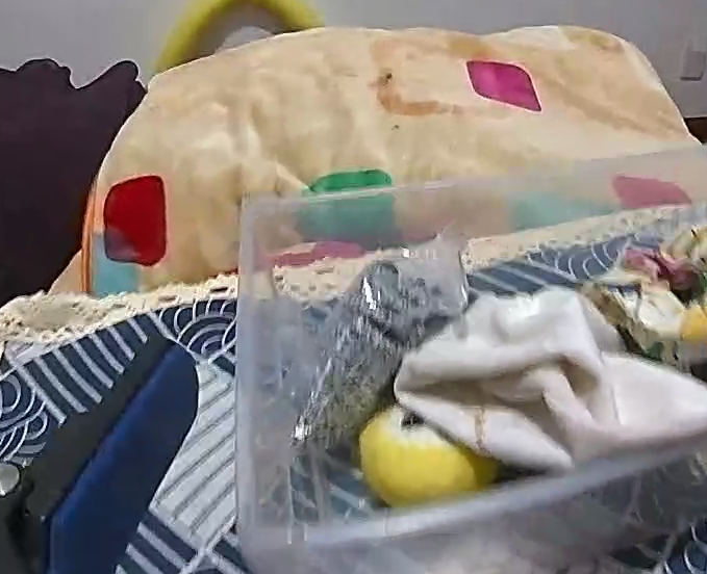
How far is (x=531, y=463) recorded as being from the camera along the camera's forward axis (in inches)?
7.17

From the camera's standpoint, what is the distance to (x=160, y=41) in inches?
55.94

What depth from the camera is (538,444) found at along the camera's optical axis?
0.181 meters

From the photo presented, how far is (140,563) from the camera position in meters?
0.226

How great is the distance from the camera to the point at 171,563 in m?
0.226

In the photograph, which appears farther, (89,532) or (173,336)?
(173,336)

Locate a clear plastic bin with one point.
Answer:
(353, 544)

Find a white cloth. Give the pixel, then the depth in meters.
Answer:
(543, 386), 0.181 meters

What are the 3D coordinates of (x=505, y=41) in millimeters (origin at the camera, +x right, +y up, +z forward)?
(205, 335, 812)

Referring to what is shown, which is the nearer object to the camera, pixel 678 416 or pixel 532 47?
pixel 678 416

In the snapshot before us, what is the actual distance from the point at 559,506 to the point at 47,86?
82.8 cm

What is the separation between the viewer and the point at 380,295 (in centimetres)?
23.7

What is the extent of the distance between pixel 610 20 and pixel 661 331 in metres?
1.618

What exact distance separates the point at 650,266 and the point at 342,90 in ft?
1.685

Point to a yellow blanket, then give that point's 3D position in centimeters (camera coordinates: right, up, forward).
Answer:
(396, 107), at (4.5, 19.4, 67.5)

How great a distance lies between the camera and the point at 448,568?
0.592 feet

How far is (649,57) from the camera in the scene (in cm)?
160.3

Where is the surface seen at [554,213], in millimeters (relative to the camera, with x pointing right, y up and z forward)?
(95, 34, 293)

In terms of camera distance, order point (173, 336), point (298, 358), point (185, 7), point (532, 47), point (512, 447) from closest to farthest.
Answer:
point (512, 447), point (298, 358), point (173, 336), point (532, 47), point (185, 7)

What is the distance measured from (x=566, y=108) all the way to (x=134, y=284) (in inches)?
21.05

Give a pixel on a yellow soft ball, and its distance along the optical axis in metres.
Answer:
[421,460], 0.207 metres
